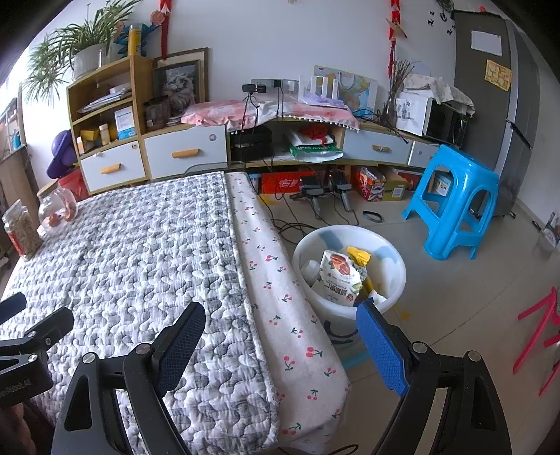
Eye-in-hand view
Out of the mattress seen at (x=280, y=286) and the blue plastic stool seen at (x=455, y=199), closest to the camera is the mattress.
Out of the yellow wrapper seen at (x=358, y=255) and point (x=139, y=268), closest to the camera is point (x=139, y=268).
Out of point (x=429, y=165) and the white tub seen at (x=391, y=276), closest to the camera is the white tub seen at (x=391, y=276).
Out of the snack bag seen at (x=337, y=276) and point (x=298, y=114), closest to the camera is the snack bag seen at (x=337, y=276).
